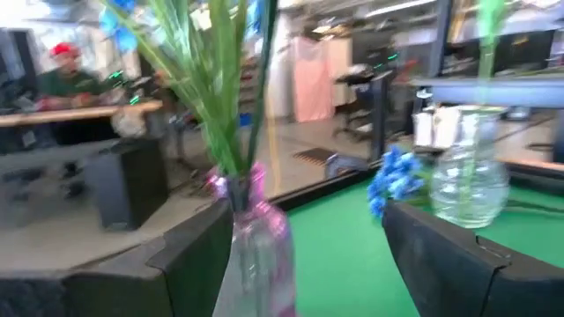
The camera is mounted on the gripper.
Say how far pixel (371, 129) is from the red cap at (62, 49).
8.8 feet
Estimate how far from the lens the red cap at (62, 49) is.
7.8 feet
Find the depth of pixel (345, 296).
0.8 feet
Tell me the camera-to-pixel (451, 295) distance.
0.2 feet
